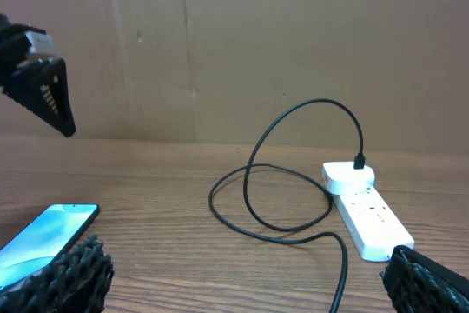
What forward distance along the gripper's pointing direction separates the fingertips from the phone? 198 mm
Which way should I jog the tool to line it up with the phone, left or right? Left
